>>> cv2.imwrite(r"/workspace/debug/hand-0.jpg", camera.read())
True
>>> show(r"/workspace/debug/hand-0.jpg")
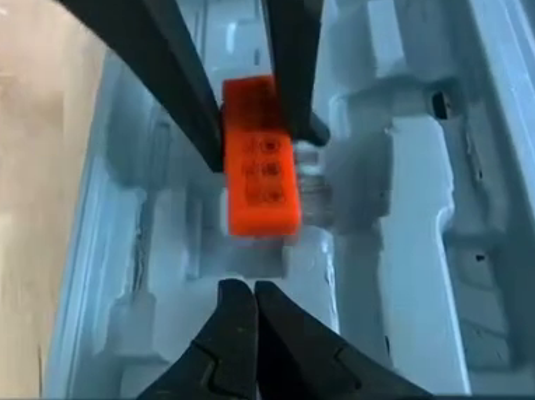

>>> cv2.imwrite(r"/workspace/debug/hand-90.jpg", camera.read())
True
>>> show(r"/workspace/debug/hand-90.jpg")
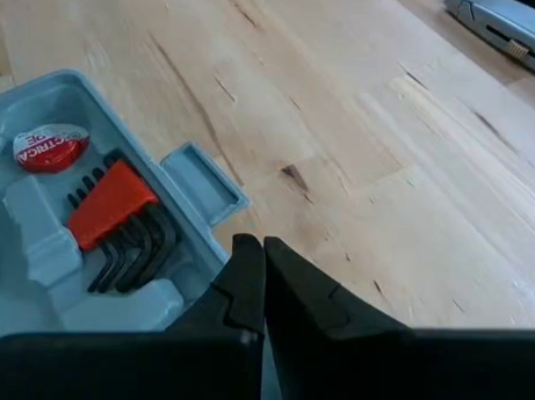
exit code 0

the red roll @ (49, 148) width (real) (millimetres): 34
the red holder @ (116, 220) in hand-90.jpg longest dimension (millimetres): 36
